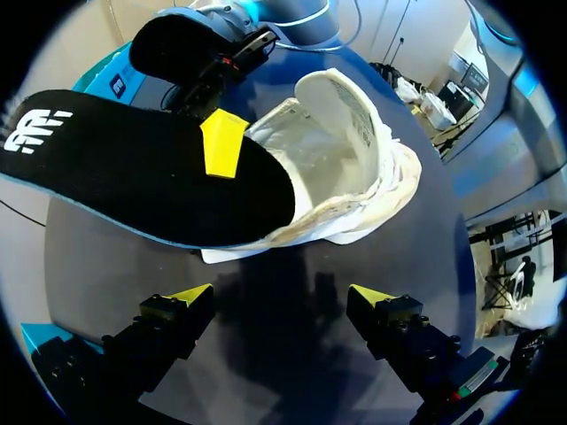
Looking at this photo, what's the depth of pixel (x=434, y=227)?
Roughly 22.0 centimetres.
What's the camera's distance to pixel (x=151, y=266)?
Roughly 18.7 centimetres.
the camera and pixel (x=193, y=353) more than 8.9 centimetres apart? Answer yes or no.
Yes.
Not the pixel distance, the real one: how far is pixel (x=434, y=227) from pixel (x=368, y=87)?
Roughly 32.2 centimetres.
